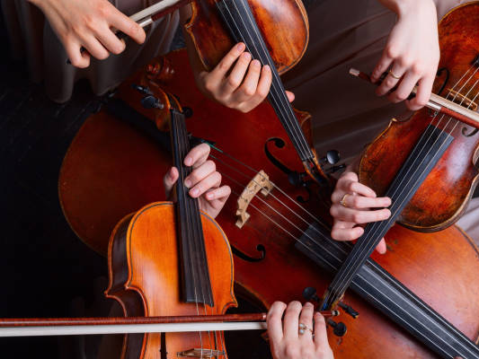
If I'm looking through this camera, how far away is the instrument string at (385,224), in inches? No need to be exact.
Maybe 36 inches.
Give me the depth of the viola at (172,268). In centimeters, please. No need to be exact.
Its depth is about 81 centimeters.
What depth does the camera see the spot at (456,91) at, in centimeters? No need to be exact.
Around 93 centimeters.
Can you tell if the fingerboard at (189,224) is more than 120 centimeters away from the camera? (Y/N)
N.
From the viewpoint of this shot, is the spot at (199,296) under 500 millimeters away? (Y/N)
N.
